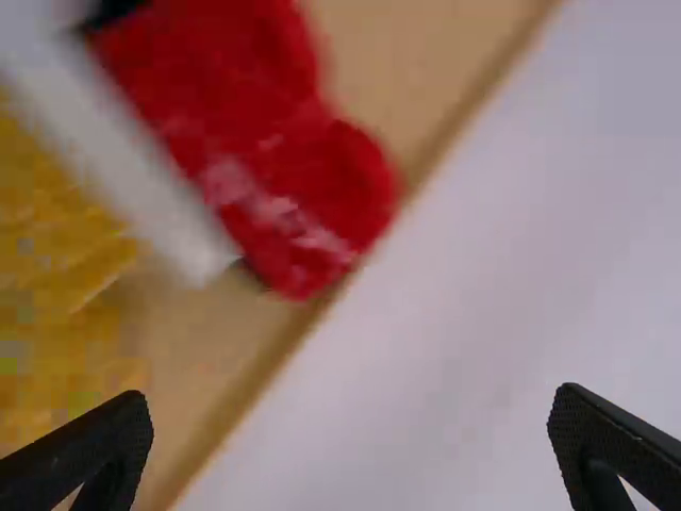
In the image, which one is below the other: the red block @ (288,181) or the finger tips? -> the finger tips
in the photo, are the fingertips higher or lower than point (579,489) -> higher
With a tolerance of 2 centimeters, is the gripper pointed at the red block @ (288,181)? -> nope
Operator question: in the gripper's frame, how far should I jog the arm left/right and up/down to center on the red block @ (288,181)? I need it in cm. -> left 1.9 and up 3.7
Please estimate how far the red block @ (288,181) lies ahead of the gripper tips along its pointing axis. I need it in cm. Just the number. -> 5.7
